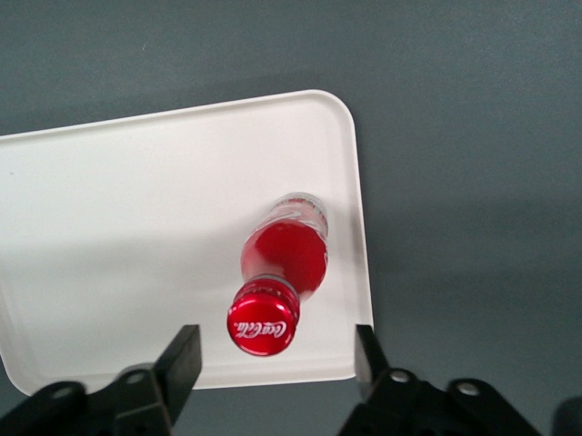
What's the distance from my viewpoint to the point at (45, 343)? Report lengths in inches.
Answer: Maybe 14.0 in.
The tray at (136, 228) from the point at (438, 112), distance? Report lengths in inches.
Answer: approx 11.2 in
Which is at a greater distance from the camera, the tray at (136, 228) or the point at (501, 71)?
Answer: The tray at (136, 228), it's more distant.
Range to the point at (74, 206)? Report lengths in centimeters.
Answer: About 32.1 cm from the camera.
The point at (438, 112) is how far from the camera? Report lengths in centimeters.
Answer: That's 28.9 cm.
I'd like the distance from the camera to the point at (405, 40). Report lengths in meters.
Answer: Somewhere near 0.279 m.
